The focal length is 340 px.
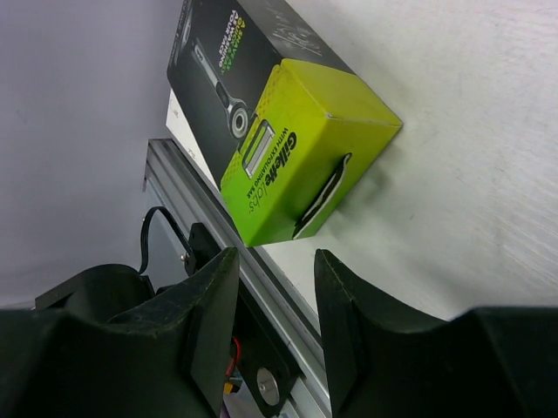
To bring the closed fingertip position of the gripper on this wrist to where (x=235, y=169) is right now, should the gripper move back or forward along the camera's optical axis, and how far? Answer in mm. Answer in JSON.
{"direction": "forward", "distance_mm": 61}

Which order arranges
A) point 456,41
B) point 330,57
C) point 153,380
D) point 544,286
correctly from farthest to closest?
point 330,57 > point 456,41 > point 544,286 > point 153,380

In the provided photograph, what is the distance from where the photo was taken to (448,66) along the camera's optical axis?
156 mm

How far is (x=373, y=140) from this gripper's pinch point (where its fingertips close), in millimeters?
77

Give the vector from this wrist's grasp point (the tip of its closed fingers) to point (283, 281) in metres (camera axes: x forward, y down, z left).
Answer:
(0.123, 0.040, -0.008)

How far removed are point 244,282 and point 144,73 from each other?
31.7cm

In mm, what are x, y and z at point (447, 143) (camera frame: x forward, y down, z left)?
(159, -30, -79)

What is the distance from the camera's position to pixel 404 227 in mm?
181

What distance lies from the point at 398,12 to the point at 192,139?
0.892 feet

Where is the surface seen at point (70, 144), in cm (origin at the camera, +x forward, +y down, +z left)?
(45.0, -8.3, 27.4)

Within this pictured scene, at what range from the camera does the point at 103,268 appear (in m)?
0.267

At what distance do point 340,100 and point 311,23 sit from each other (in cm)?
9.9

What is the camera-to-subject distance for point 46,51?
382 millimetres

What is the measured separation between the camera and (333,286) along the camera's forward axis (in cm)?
9.7

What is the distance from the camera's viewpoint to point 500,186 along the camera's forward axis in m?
0.142

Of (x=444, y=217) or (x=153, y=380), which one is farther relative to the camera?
(x=444, y=217)

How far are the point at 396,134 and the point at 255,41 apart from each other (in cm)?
9.0

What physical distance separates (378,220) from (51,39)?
16.10 inches

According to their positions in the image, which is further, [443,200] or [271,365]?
[271,365]

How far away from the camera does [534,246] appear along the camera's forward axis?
13.4cm

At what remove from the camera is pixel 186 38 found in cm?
25.3

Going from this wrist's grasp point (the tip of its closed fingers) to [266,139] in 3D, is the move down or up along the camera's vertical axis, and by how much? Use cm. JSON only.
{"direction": "up", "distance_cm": 5.5}

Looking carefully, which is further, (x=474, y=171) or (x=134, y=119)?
(x=134, y=119)

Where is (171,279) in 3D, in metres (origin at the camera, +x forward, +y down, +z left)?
(0.479, 0.101, 0.148)

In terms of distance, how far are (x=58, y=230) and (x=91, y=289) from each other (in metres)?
0.321

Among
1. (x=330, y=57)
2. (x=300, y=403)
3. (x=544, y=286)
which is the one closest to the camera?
(x=544, y=286)

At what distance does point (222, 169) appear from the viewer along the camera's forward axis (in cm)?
22.2
